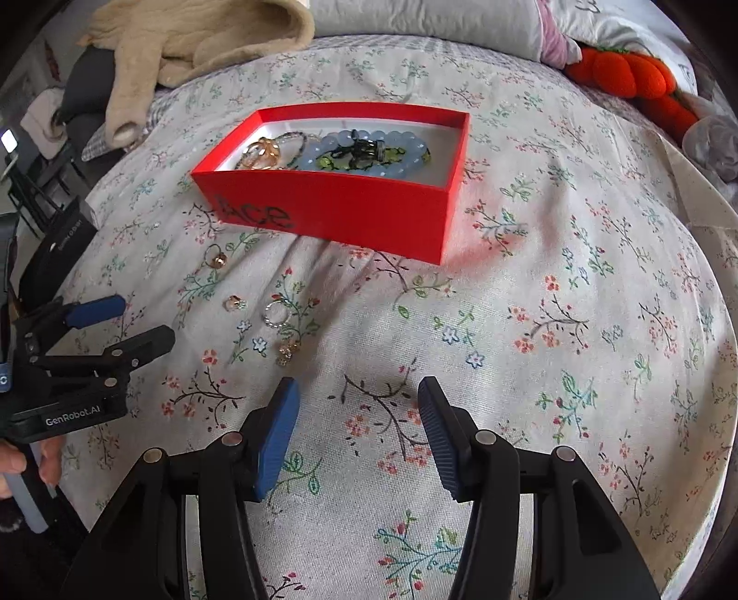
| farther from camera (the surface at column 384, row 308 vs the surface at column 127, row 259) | surface at column 127, row 259 |
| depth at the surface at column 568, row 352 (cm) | 13 |
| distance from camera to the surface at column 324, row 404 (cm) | 13 |
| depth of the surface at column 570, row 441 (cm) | 11 |
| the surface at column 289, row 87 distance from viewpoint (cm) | 35 |
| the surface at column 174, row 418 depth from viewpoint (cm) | 13 |
